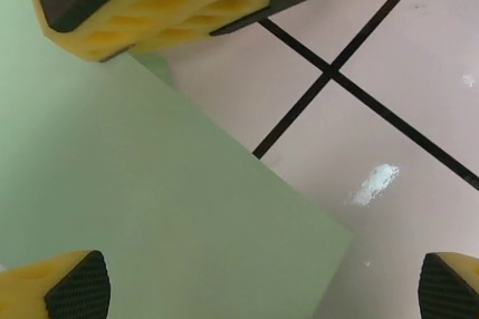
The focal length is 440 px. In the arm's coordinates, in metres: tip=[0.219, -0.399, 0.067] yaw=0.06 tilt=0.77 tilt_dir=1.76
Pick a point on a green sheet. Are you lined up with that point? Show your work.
Green sheet: at (54, 153)
Spot straight below the gripper: (282, 264)
Offset right in the picture ≈ -0.090 m
Offset up in the picture ≈ 0.040 m
Picture right, in the arm's axes = (cos(yaw), sin(yaw)) = (cos(0.06), sin(0.06)) = (0.998, 0.060)
Picture up, in the arm's axes = (-sin(yaw), cos(yaw)) = (-0.060, 0.998)
Move = offset right × picture right + offset up × picture up = -0.090 × (0.998, 0.060) + 0.040 × (-0.060, 0.998) = (-0.092, 0.035) m
New position = tip + move = (0.219, -0.399) + (-0.092, 0.035) = (0.127, -0.364) m
Distance to move = √((-0.092)² + 0.035²) = 0.098 m
Lined up (within 0.02 m)? 0.098 ≥ 0.02, so no
